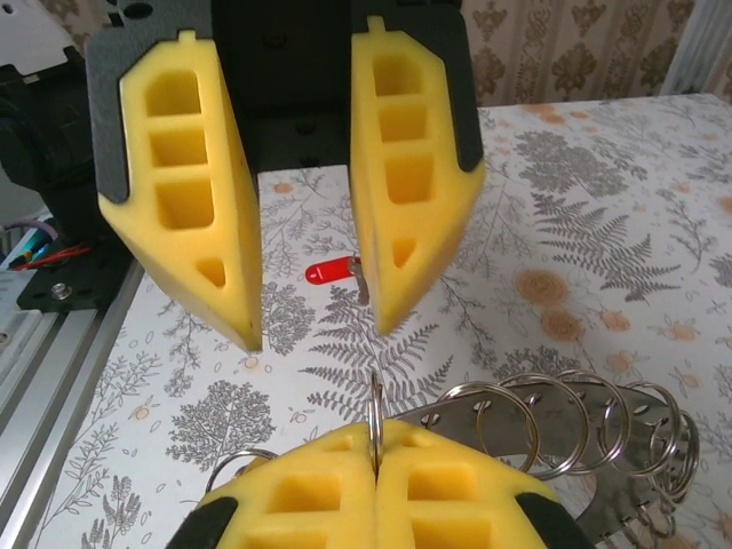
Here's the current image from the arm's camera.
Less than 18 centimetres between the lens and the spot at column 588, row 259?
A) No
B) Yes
A
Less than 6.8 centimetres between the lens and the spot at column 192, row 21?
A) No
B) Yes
A
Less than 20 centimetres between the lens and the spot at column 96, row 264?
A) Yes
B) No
B
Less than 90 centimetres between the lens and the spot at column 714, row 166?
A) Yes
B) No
A
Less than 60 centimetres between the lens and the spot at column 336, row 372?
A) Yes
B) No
A
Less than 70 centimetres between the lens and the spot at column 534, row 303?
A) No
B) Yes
B
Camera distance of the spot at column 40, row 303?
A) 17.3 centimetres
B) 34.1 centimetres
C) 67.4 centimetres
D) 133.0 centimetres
B
